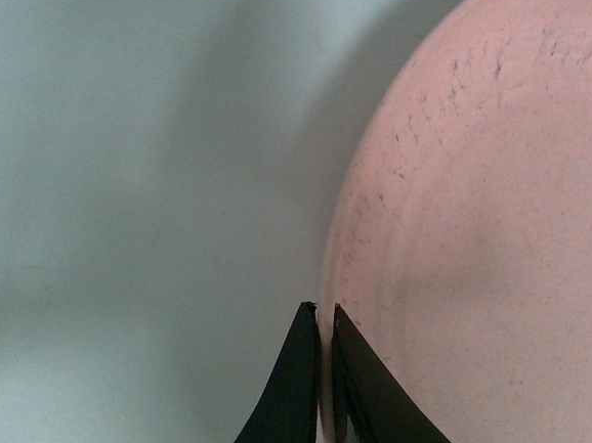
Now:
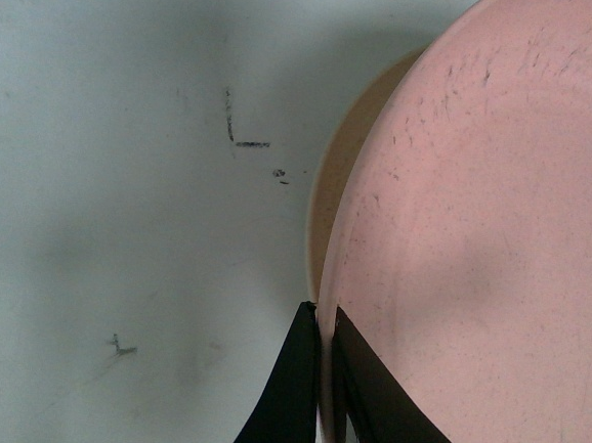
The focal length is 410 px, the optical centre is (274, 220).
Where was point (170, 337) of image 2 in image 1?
out of view
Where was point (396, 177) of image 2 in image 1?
moved
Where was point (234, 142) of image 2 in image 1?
out of view
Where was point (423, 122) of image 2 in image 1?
moved
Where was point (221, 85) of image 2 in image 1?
out of view
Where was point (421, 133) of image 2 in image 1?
moved
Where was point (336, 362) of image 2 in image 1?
on the gripper
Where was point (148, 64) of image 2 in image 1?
out of view
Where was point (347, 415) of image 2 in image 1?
on the gripper
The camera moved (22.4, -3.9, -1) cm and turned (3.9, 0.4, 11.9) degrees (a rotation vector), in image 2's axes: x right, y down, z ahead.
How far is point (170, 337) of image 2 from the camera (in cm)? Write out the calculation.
Match in image 1: out of view, so can't triangulate
Estimated depth ≈ 17.5 cm
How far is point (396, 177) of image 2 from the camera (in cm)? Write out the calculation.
Match in image 1: it moved, so can't triangulate
Estimated depth ≈ 12.2 cm
